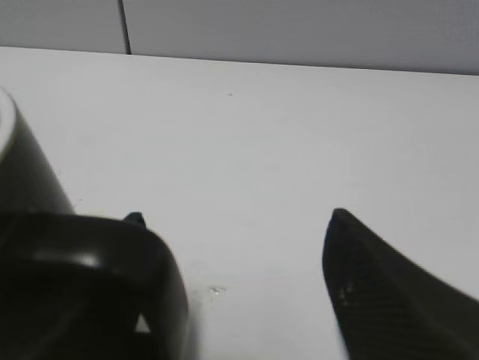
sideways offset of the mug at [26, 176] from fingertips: 4.3 centimeters to the left
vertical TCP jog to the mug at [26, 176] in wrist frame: 4.0 centimeters up
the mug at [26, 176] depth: 7.5 centimeters
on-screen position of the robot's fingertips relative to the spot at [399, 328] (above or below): above
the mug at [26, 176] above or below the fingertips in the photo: above
